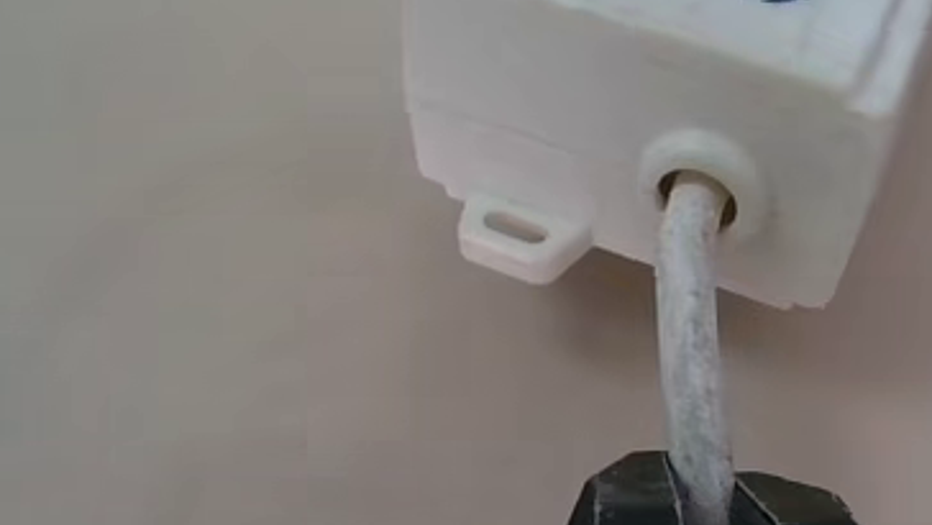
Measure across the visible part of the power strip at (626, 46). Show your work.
True span ≈ 6.0 cm
Endpoints: (405, 46), (925, 46)
Apparent span = 925 − 405 = 520 px
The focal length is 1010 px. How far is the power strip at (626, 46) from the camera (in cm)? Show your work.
Depth = focal length × true span ÷ apparent span = 1010 × 6.0 ÷ 520 = 11.7 cm
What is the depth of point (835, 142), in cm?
10.8
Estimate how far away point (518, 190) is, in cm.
12.4
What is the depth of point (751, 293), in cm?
12.5
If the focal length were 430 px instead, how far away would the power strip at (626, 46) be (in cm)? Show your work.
Depth = focal length × true span ÷ apparent span = 430 × 6.0 ÷ 520 = 5.0 cm
